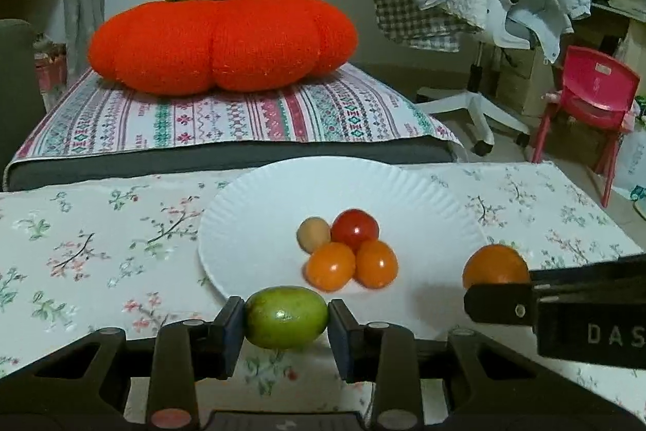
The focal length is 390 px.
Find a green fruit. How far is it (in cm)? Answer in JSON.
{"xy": [283, 318], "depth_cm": 13.7}
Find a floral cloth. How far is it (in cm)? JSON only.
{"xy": [23, 271], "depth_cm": 25.9}
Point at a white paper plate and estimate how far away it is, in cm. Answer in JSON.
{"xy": [249, 251], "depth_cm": 27.7}
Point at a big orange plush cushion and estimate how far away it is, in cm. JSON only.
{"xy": [238, 44], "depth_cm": 37.3}
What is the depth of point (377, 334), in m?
0.105
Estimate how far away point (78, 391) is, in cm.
6.3
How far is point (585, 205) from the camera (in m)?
0.405
